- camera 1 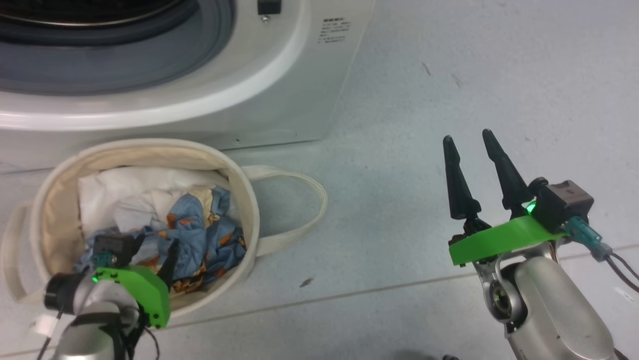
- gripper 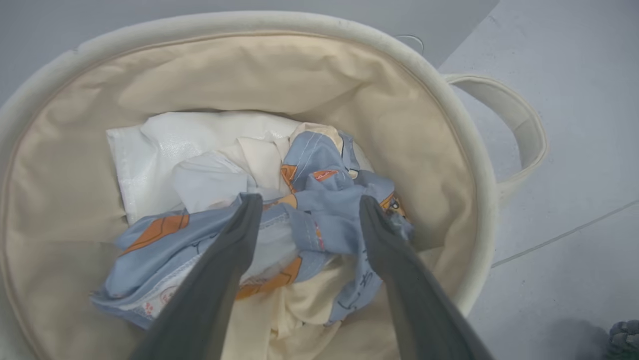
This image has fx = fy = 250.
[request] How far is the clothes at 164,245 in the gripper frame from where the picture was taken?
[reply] 153 millimetres
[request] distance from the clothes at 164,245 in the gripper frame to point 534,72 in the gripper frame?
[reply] 678 millimetres
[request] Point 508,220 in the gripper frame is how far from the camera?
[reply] 382 millimetres
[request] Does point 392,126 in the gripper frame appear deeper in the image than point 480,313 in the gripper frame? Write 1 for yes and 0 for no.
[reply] 0
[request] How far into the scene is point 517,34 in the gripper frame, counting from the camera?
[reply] 505 millimetres
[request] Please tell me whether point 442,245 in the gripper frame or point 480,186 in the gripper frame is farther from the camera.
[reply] point 442,245 in the gripper frame
